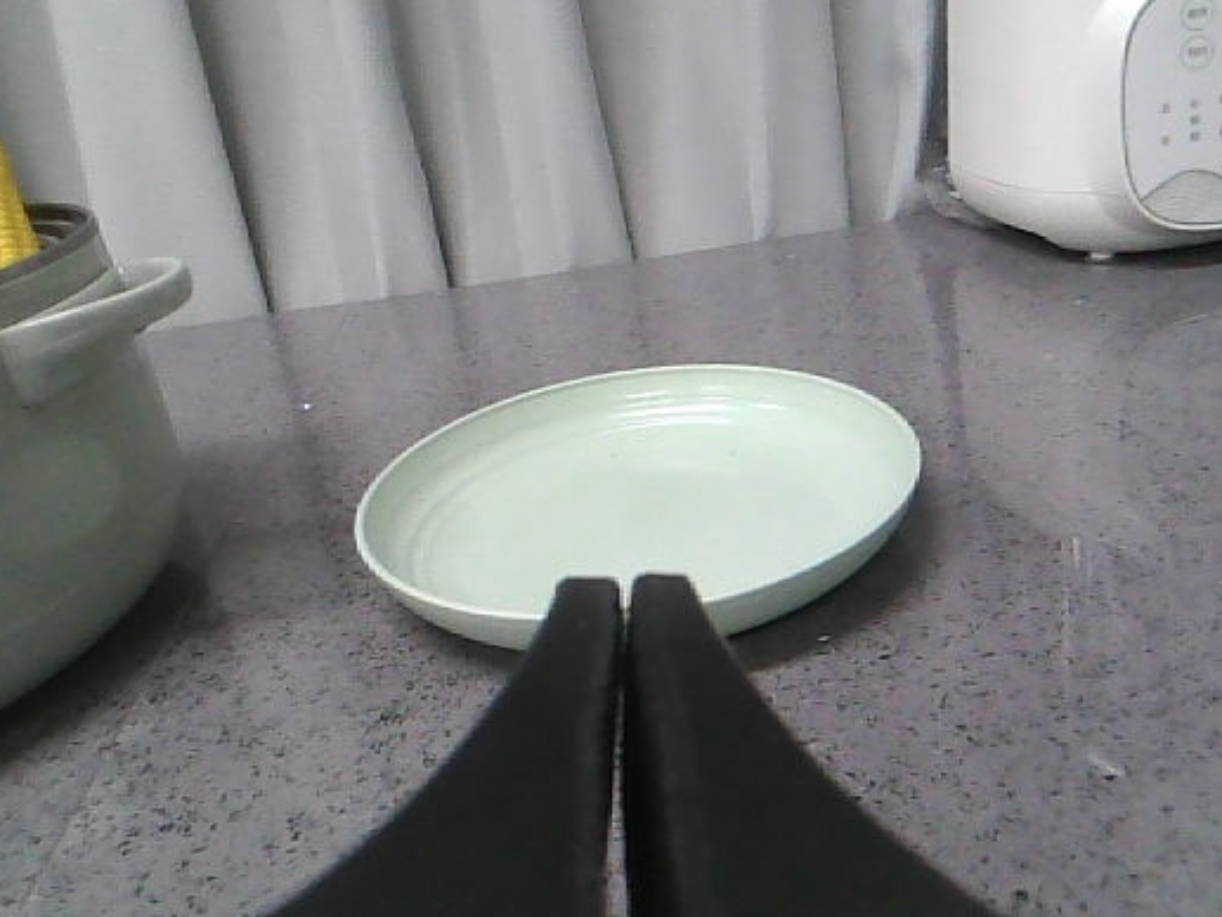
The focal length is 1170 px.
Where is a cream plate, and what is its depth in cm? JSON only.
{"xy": [755, 483], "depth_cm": 44.3}
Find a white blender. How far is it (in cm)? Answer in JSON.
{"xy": [1164, 3], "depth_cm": 57.7}
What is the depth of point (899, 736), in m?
0.31
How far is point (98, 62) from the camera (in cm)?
74.5
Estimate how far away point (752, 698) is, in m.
0.09
